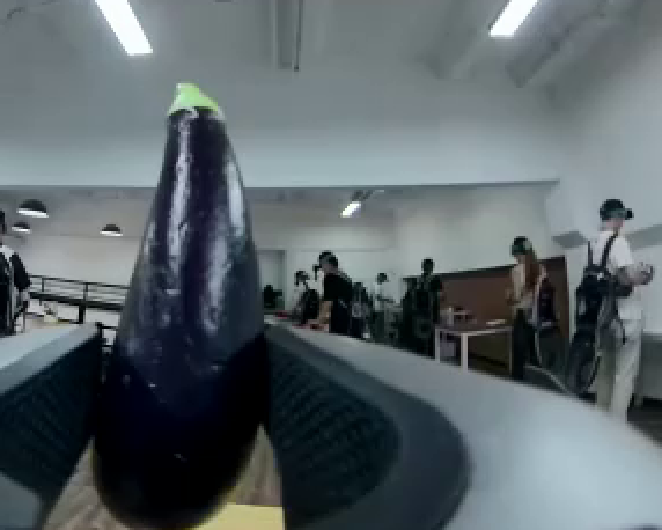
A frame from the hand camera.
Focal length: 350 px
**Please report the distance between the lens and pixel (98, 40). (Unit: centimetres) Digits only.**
255.8

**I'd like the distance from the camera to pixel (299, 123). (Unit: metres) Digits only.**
3.366

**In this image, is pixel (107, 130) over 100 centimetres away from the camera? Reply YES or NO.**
YES

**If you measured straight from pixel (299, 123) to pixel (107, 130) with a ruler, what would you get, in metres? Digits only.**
2.111

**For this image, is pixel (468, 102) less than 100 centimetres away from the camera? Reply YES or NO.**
NO

